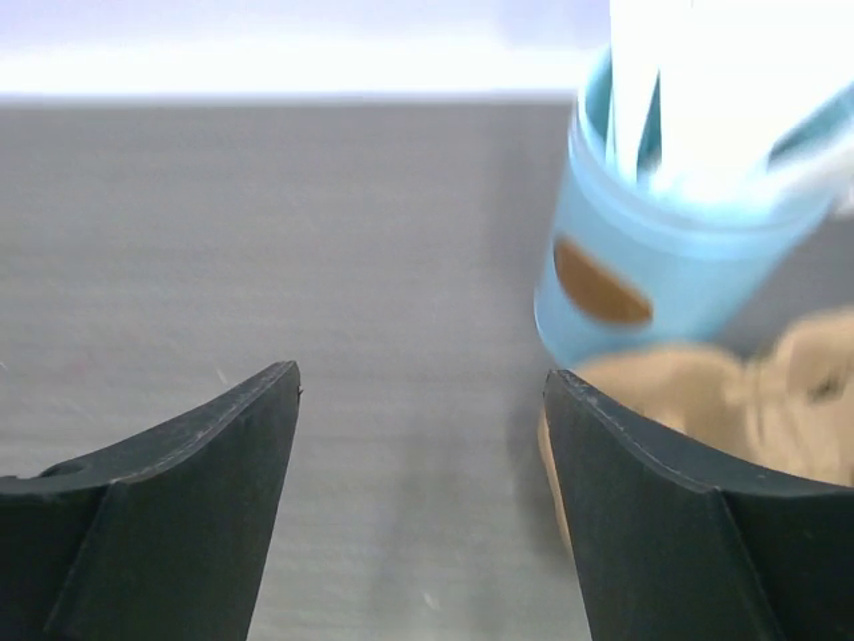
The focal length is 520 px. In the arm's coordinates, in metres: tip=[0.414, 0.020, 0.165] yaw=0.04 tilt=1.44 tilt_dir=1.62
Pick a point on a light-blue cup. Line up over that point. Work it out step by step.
Light-blue cup: pixel (686, 263)
Going straight down, the gripper lands at: (442, 506)
Offset right in the image: about 0.102 m
Offset up in the image: about 0.063 m
Image right, in the arm's axes = (cos(yaw), sin(yaw)) = (cos(0.04), sin(0.04)) = (0.999, 0.040)
Image up, in the arm's axes = (-sin(yaw), cos(yaw)) = (-0.040, 0.999)
Move = offset right * image right + offset up * image up = 0.102 * (0.999, 0.040) + 0.063 * (-0.040, 0.999) = (0.099, 0.067) m
New position = tip + move = (0.414, 0.020) + (0.099, 0.067) = (0.513, 0.087) m
Length of the move = sqrt(0.099^2 + 0.067^2) = 0.120 m
Already lined up (within 0.02 m)? 0.120 >= 0.02, so no
